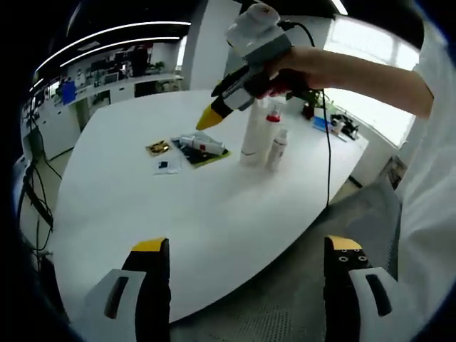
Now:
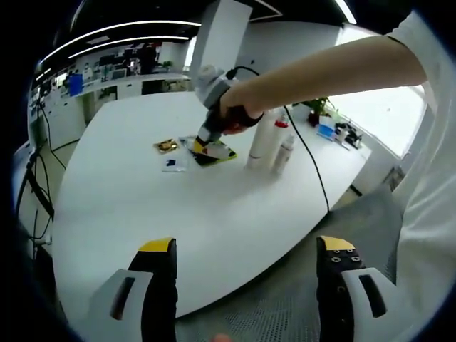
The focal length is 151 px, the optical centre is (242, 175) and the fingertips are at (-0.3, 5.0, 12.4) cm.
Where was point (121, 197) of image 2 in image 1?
[116, 202]
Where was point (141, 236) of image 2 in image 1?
[137, 237]
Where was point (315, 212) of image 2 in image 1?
[314, 207]
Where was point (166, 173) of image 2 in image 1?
[159, 175]
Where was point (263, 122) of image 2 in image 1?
[254, 118]
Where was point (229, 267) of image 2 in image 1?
[226, 267]
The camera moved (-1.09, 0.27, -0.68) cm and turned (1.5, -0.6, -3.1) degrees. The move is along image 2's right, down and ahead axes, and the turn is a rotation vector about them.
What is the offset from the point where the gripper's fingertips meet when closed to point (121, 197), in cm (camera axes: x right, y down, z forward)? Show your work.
Same point in image 1: (116, 202)
Lens distortion: too large to triangulate
Estimated depth ≈ 22.1 cm
Right of the camera ≈ -23.7 cm
Down from the camera ≈ 4.4 cm
From the fingertips = (right, down, depth) − fingertips = (-23.7, 4.4, 22.1) − (-0.3, 5.0, 12.4) = (-23.4, -0.6, 9.7) cm
Would closing now pinch that exact spot? no
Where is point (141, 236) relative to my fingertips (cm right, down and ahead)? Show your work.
Same point in image 1: (137, 237)
Lens distortion: too large to triangulate
Estimated depth ≈ 18.5 cm
Right of the camera ≈ -16.1 cm
Down from the camera ≈ 9.7 cm
From the fingertips = (right, down, depth) − fingertips = (-16.1, 9.7, 18.5) − (-0.3, 5.0, 12.4) = (-15.8, 4.7, 6.1) cm
Would closing now pinch that exact spot? no
